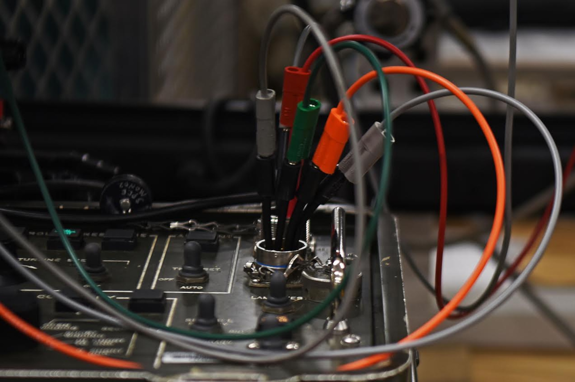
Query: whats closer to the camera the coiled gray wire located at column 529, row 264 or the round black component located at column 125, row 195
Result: the coiled gray wire
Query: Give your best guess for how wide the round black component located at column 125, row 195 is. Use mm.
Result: approximately 37 mm
